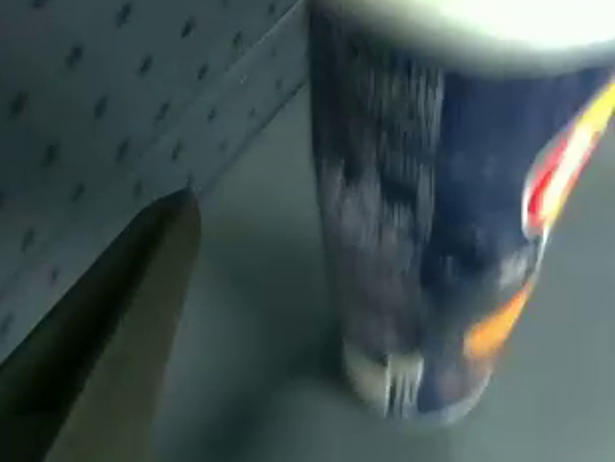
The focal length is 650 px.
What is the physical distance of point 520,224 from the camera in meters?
0.144

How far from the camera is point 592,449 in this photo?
0.817 feet

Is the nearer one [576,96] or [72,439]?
[72,439]

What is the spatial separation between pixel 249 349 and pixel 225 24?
14.1 cm

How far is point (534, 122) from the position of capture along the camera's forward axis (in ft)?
0.376

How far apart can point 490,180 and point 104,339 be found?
0.077m

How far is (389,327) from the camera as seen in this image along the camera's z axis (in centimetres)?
19.3

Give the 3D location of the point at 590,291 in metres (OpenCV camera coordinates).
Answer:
(0.131, 0.028, 0.287)

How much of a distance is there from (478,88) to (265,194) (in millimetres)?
234

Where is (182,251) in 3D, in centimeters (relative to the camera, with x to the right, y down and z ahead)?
(-2.3, 0.4, 12.5)

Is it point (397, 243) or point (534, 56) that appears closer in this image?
point (534, 56)

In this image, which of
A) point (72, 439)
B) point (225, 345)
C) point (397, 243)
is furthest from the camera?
point (225, 345)

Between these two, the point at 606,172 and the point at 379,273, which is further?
the point at 606,172

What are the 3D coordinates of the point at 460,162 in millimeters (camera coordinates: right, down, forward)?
(30, -13, 125)

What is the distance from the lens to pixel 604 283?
0.948 ft

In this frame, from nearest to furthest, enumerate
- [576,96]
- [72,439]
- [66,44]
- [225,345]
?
[72,439], [576,96], [66,44], [225,345]

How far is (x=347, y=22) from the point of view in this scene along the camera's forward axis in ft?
0.364

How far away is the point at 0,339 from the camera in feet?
0.841

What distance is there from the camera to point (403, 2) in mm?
101

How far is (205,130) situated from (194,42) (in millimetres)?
43

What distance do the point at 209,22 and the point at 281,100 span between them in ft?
0.268

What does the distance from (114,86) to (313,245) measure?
11.4 cm

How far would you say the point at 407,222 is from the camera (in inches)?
5.76
